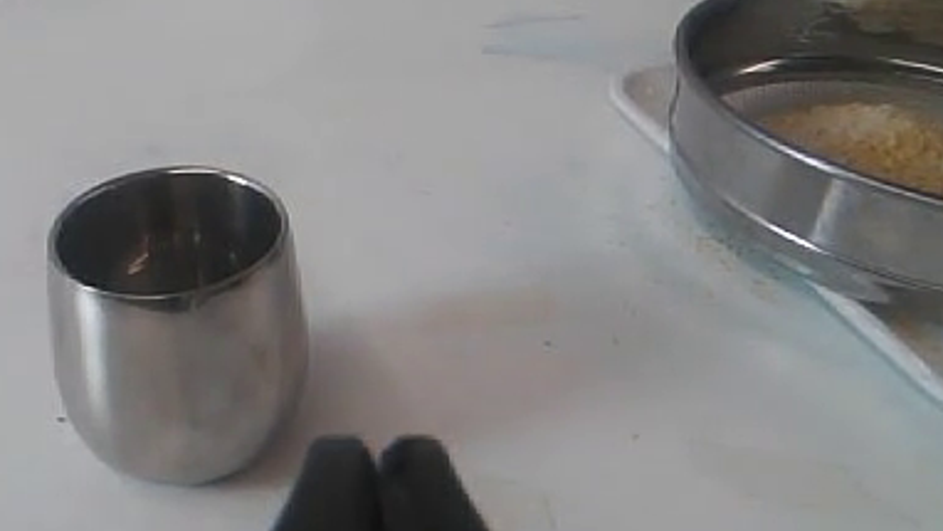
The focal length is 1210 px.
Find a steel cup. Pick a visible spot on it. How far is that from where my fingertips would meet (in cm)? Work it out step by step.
Where the fingertips would meet: pixel (376, 526), depth ~ 12.0 cm
Steel cup: pixel (176, 319), depth ~ 31.3 cm
Forward = object depth - fingertip depth = 31.3 - 12.0 = 19.3 cm
Right of the fingertips ~ -4.9 cm
Down from the fingertips ~ -0.2 cm
Distance = sqrt(forward**2 + right**2 + down**2) = sqrt(19.3**2 + (-4.9)**2 + (-0.2)**2) = 19.9 cm
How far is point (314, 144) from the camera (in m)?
0.531
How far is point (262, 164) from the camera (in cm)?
51.7
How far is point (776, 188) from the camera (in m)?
0.415
